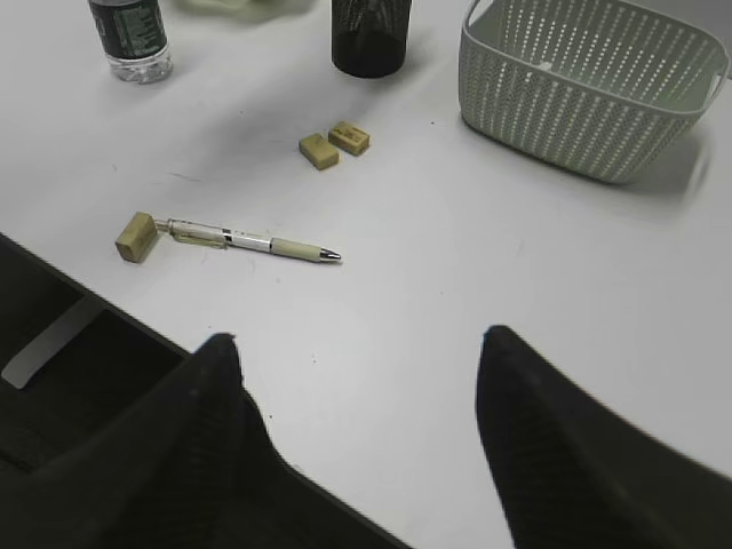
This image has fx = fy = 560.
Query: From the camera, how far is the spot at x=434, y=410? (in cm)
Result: 36
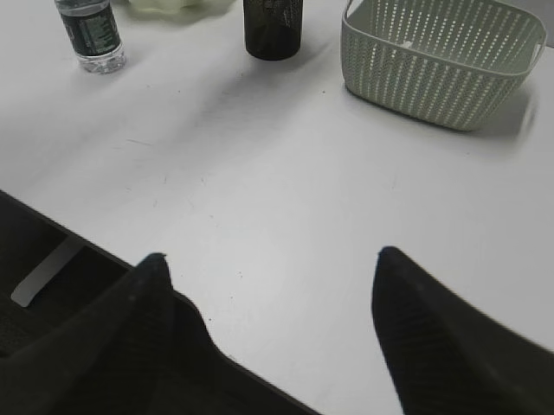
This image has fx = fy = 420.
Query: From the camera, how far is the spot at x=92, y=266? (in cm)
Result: 122
